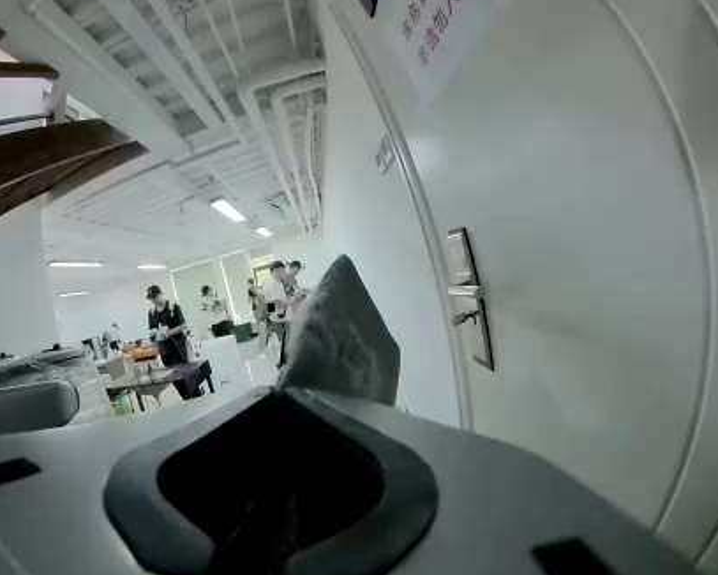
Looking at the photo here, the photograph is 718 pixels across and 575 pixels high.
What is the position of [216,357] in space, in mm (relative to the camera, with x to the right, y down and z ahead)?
(-2561, 1366, 4427)

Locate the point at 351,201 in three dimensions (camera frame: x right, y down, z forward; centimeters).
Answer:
(-3.5, -61.9, 190.8)

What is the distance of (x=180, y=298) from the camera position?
14.808 ft

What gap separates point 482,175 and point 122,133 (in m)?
1.970

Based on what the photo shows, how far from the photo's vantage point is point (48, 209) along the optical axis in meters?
1.289

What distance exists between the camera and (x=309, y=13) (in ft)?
3.382

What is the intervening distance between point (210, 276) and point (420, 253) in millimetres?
4795

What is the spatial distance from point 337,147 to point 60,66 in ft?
5.644

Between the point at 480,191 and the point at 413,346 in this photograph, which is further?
the point at 413,346

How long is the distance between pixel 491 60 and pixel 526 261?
324 mm

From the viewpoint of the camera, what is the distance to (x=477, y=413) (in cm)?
77.9

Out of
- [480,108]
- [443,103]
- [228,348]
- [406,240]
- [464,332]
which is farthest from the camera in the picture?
[228,348]

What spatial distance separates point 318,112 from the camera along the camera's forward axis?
1863 millimetres

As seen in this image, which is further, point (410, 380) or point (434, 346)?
point (410, 380)

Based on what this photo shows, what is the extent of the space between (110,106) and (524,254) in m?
1.897

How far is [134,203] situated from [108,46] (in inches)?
93.83

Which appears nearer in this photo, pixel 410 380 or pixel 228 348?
pixel 410 380

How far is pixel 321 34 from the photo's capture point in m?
1.022

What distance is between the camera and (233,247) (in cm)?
474.9

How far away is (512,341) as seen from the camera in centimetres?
55.3

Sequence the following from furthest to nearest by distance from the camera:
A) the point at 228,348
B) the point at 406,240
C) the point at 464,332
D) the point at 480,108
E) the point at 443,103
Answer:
the point at 228,348 > the point at 406,240 > the point at 464,332 > the point at 443,103 > the point at 480,108

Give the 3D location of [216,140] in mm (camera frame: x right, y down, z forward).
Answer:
(-1085, -1182, 1714)

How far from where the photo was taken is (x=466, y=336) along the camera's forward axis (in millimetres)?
740
